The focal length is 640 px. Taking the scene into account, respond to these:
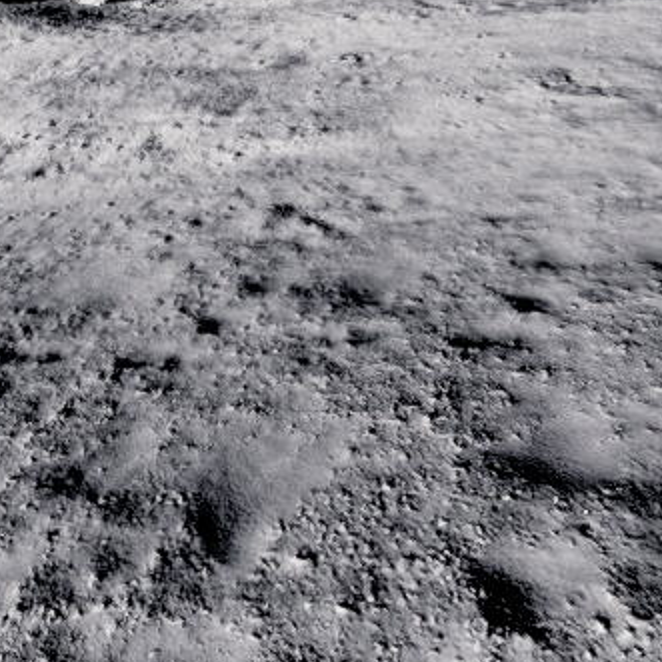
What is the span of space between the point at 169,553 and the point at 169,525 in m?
0.32

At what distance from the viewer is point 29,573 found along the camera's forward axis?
539cm

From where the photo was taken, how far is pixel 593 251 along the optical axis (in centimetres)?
822

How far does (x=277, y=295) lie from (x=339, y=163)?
7191 millimetres

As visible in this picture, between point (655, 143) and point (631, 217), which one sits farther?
point (655, 143)

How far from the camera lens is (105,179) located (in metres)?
19.0

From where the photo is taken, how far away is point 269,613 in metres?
4.38

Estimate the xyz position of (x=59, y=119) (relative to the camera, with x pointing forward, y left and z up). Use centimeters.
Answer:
(2757, 1060, 865)

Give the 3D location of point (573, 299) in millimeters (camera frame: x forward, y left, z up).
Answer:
(7151, -2854, 380)

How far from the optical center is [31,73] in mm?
38556

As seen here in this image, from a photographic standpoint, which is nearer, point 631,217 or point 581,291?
point 581,291

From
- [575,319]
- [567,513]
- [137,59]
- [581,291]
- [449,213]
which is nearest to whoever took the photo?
[567,513]

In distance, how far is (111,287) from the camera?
441 inches

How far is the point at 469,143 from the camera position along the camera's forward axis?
14598 millimetres

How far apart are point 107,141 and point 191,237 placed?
1200 cm

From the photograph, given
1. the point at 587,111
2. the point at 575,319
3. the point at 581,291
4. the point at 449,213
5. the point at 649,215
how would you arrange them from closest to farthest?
the point at 575,319 → the point at 581,291 → the point at 649,215 → the point at 449,213 → the point at 587,111

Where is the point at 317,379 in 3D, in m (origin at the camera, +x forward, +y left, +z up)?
(6.92, 0.10, -0.47)

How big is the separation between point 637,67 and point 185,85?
19.1m

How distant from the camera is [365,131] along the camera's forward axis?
17.5 m

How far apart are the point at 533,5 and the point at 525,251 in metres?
26.9

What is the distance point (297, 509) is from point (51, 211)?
14.1 metres

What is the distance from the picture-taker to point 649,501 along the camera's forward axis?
13.9 feet

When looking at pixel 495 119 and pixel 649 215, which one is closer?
pixel 649 215
